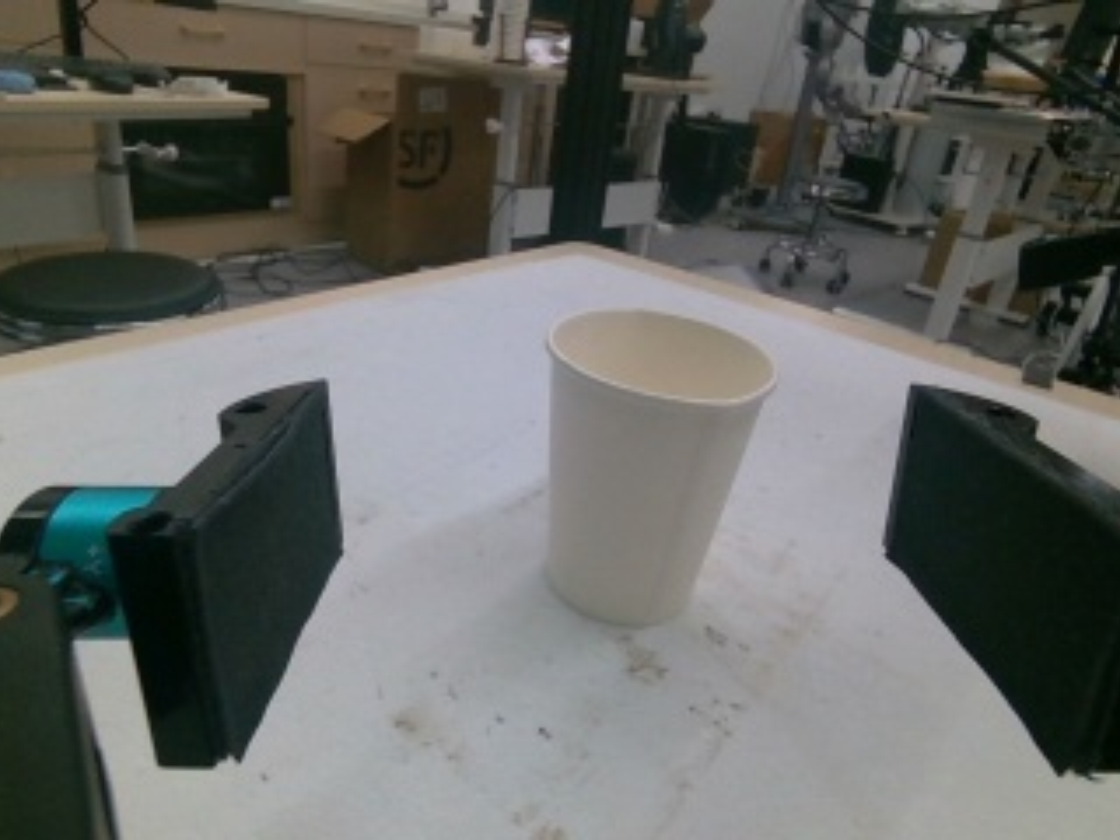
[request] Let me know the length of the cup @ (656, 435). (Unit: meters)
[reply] 0.107 meters
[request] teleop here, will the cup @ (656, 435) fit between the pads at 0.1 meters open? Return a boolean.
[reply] True
